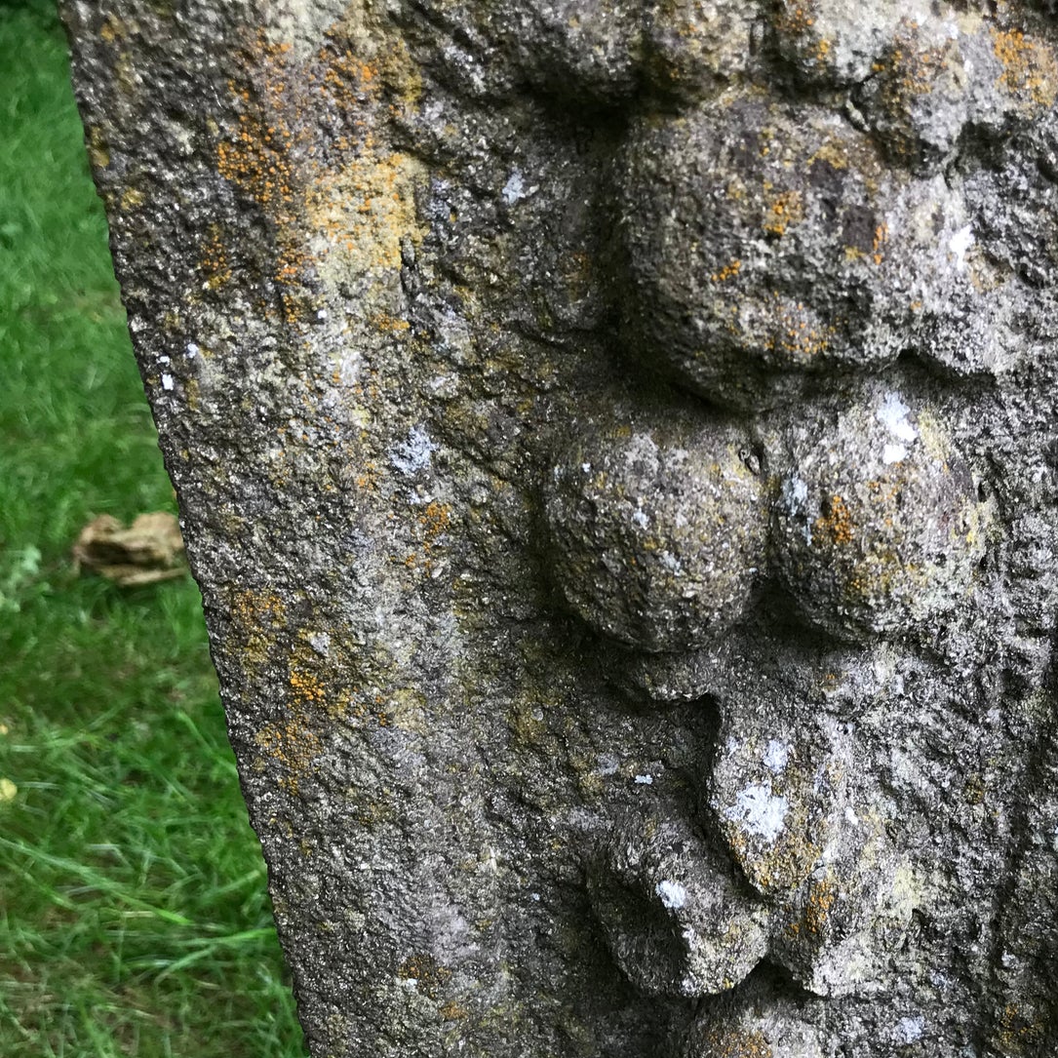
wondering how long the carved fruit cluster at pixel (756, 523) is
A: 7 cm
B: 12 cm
B
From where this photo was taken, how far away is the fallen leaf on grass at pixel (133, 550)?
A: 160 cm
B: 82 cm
A
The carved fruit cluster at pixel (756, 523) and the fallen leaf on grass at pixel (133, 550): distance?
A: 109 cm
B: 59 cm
A
